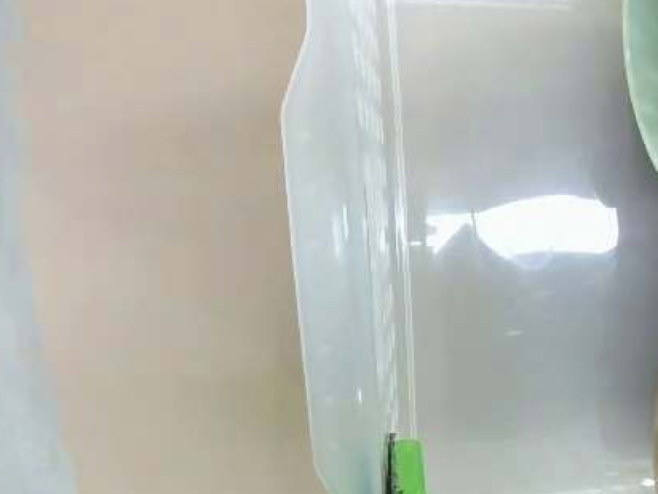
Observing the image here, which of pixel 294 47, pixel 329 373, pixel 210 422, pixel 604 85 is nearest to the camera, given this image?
pixel 329 373

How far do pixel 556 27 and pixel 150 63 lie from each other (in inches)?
5.95

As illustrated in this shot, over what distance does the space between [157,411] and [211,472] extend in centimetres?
3.5

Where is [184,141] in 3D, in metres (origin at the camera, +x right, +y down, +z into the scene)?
(-0.055, -0.041, 0.215)

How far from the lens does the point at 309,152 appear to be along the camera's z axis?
10.1 cm

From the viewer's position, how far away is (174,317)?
0.225 metres

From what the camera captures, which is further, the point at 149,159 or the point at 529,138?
the point at 149,159

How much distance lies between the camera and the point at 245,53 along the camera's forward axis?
0.676ft

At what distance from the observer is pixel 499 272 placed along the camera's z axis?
189mm

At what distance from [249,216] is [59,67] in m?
0.111

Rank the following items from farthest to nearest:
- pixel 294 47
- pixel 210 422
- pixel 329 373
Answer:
pixel 210 422, pixel 294 47, pixel 329 373

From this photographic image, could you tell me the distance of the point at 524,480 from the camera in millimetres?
193

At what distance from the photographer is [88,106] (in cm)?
22.3

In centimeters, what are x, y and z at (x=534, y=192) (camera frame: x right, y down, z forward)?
(6.8, -1.9, 18.5)

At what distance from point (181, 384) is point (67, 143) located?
0.370ft

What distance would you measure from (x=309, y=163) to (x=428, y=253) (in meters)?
0.098

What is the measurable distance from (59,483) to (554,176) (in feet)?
0.867

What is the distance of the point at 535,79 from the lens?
0.181 metres

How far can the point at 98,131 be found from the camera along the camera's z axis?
223 mm

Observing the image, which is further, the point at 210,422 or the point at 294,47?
the point at 210,422

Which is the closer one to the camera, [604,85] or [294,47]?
[604,85]

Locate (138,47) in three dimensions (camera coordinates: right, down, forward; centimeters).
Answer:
(-7.7, -8.1, 21.5)

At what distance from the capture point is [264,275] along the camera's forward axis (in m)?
0.214
